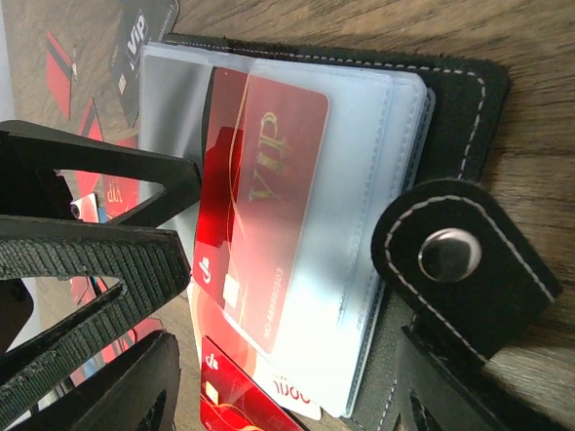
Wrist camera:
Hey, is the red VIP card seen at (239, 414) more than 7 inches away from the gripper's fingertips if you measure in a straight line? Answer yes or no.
No
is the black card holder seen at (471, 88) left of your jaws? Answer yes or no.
No
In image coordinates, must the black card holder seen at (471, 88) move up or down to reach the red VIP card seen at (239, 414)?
Down
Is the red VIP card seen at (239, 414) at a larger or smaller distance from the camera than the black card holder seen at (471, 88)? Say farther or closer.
Farther
